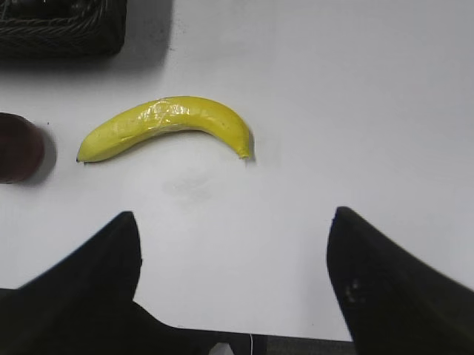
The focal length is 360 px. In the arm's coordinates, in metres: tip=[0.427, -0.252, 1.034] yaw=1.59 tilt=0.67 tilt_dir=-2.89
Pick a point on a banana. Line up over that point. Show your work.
Banana: at (167, 115)
Where the gripper would land: (276, 242)
Offset right in the picture ≈ -0.103 m
Offset up in the picture ≈ 0.127 m
Picture right, in the arm's axes = (cos(yaw), sin(yaw)) = (cos(1.59), sin(1.59)) = (-0.019, 1.000)
Picture up, in the arm's axes = (-sin(yaw), cos(yaw)) = (-1.000, -0.019)
Move = offset right * picture right + offset up * picture up = -0.103 * (-0.019, 1.000) + 0.127 * (-1.000, -0.019) = (-0.125, -0.105) m
New position = tip + move = (0.427, -0.252) + (-0.125, -0.105) = (0.302, -0.357) m
Length of the move = sqrt((-0.125)^2 + (-0.105)^2) = 0.163 m
Lined up before moving (within 0.02 m)? 0.163 >= 0.02, so no
